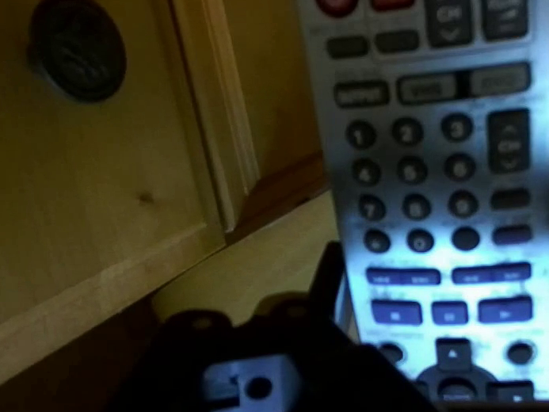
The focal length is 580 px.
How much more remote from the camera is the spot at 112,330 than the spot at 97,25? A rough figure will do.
Around 10 cm, I think.
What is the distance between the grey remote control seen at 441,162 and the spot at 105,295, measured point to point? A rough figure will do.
Roughly 14 cm.
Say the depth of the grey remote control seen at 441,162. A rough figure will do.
The depth is 12 cm.
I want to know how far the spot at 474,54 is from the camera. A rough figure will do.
It's 11 cm away.
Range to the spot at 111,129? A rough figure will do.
Roughly 21 cm from the viewpoint.
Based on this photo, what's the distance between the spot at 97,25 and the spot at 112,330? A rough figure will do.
16 cm
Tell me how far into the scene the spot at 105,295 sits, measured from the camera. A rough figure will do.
Its depth is about 22 cm.
